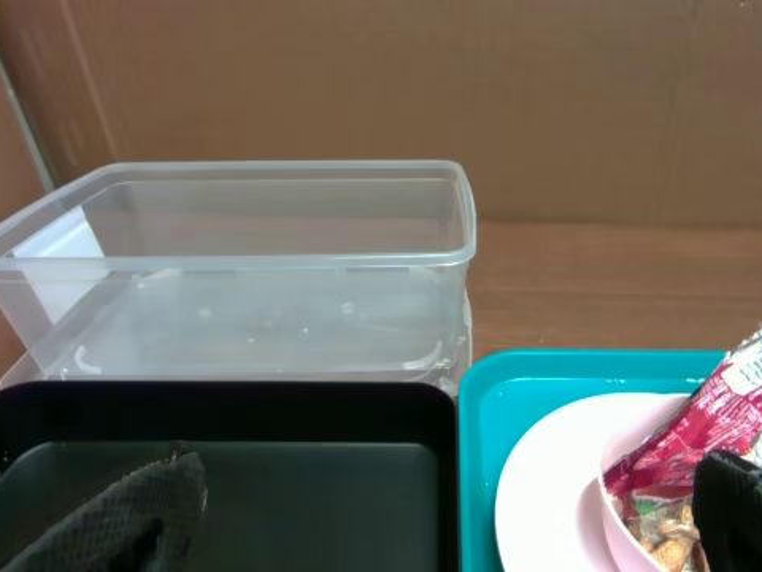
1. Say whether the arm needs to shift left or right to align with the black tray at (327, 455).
left
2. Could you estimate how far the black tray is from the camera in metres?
0.30
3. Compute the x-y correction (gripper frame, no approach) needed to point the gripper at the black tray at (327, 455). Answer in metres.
0.07 left and 0.15 down
